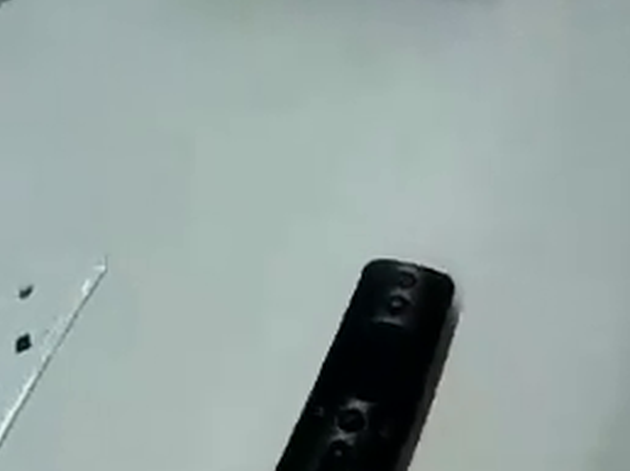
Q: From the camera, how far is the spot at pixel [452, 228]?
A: Approximately 23.3 cm.
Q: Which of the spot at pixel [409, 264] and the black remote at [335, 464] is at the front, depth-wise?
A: That's the black remote at [335, 464].
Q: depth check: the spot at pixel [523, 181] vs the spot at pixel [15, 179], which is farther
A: I'd go with the spot at pixel [15, 179].
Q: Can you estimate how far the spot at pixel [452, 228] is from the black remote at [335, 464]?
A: About 12.0 cm, straight-line.
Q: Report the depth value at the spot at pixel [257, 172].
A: Looks like 27.9 cm.
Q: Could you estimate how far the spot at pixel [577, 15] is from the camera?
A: 34.2 cm, roughly.
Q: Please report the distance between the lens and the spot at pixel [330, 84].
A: Estimated at 31.9 cm.
